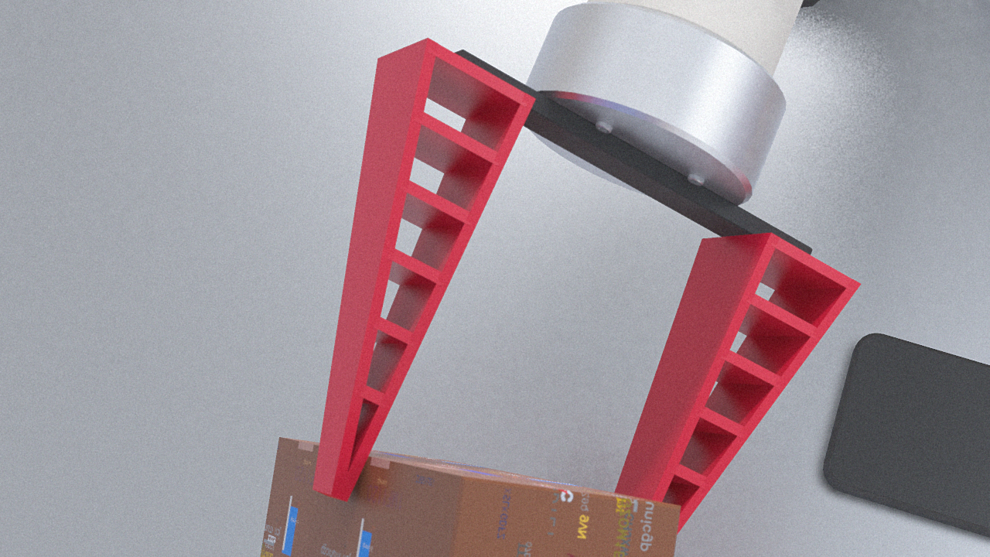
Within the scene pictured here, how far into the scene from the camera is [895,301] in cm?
73.9

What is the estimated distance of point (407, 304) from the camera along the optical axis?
0.479 m

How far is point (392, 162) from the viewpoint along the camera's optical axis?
18.36 inches

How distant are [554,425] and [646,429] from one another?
0.687 feet

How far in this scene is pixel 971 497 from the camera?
0.702 m

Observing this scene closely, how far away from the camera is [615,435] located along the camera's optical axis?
722 mm

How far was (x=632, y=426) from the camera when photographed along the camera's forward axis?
723 millimetres

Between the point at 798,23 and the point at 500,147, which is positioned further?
the point at 798,23

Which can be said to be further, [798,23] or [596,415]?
[798,23]

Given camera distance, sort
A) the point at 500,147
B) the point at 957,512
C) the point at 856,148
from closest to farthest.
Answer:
the point at 500,147, the point at 957,512, the point at 856,148

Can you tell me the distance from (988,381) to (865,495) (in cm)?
7.4

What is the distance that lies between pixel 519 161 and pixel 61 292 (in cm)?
21.2

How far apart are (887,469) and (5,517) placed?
372mm

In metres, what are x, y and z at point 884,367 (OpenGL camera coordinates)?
(0.166, -0.038, -0.721)

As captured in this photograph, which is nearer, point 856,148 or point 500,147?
point 500,147

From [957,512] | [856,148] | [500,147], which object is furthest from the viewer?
[856,148]

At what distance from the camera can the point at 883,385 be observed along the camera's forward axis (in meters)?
0.718

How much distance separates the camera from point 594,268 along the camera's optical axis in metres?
0.746

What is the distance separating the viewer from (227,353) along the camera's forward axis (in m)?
0.736

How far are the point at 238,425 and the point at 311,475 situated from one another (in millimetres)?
230

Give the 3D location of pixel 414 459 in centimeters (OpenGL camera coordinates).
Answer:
(-2.4, -5.3, -49.7)

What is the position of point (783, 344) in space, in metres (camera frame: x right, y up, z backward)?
(0.089, -0.020, -0.521)

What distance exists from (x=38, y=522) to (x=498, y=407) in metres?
0.201
